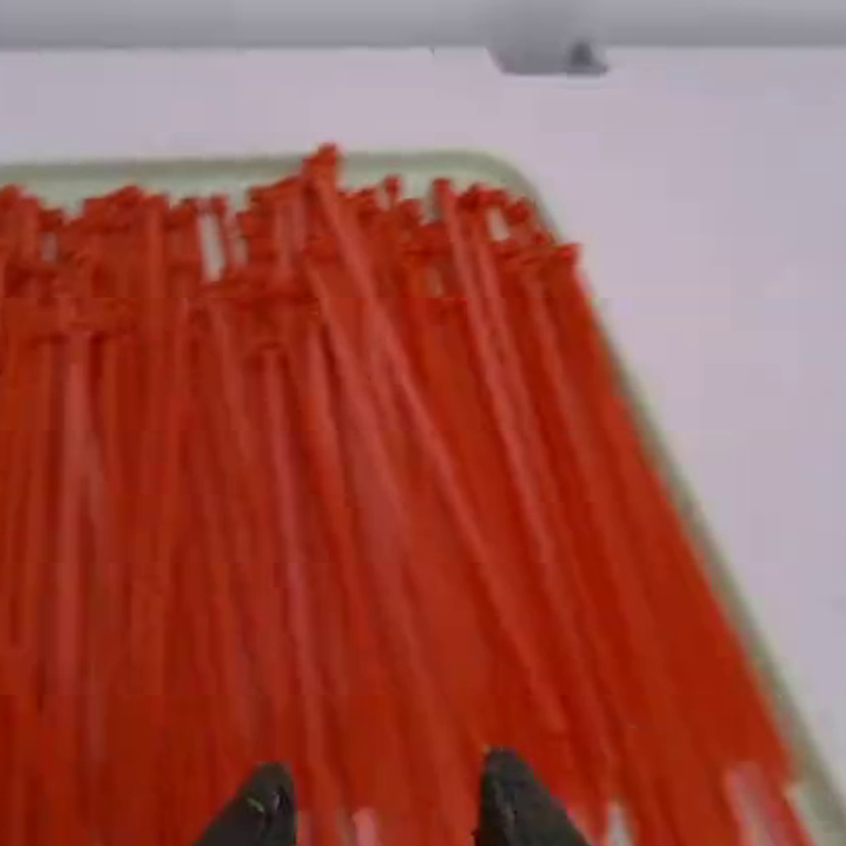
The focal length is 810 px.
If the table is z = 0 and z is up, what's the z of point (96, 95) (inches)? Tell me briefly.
Point (96, 95) is 0.0 inches above the table.
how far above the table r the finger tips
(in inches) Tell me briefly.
The fingertips are 5.1 inches off the table.
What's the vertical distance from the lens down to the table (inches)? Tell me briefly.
The camera is 8.9 inches above the table.
